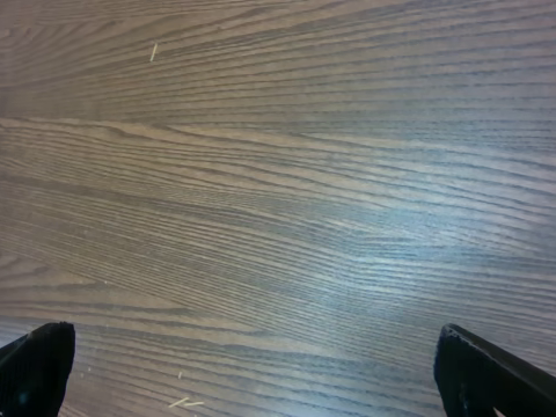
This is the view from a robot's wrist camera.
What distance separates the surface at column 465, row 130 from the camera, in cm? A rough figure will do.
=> I'd say 28 centimetres.
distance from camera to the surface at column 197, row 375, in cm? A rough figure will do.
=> 31 centimetres or so.
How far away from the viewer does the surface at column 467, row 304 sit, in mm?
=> I'd estimate 260 millimetres.
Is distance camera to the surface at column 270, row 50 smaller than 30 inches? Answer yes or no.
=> yes
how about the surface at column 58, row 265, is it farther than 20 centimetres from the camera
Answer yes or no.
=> yes
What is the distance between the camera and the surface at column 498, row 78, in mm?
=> Its depth is about 277 millimetres.
